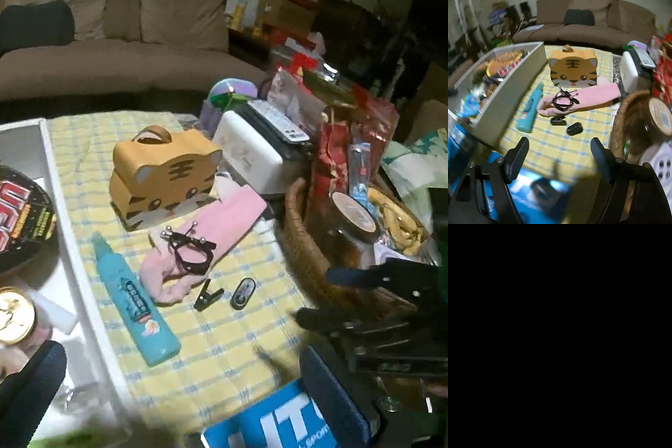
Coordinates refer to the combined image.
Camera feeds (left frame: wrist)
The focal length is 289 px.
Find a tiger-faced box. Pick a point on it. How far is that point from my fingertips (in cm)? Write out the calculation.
Where the fingertips would meet: pixel (183, 333), depth: about 13.1 cm
Tiger-faced box: pixel (165, 182), depth: about 33.8 cm
Forward = object depth - fingertip depth = 33.8 - 13.1 = 20.7 cm
Right of the fingertips: about -2.2 cm
Down from the fingertips: about -12.6 cm
Distance = sqrt(forward^2 + right^2 + down^2) = sqrt(20.7^2 + (-2.2)^2 + (-12.6)^2) = 24.3 cm
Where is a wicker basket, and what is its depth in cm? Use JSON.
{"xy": [303, 247], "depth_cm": 33.8}
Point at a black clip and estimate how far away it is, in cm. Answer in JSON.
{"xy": [207, 297], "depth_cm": 32.5}
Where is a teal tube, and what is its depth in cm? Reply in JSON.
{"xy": [137, 308], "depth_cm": 28.3}
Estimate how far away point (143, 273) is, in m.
0.318
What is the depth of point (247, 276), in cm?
37.4
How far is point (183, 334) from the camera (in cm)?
30.4
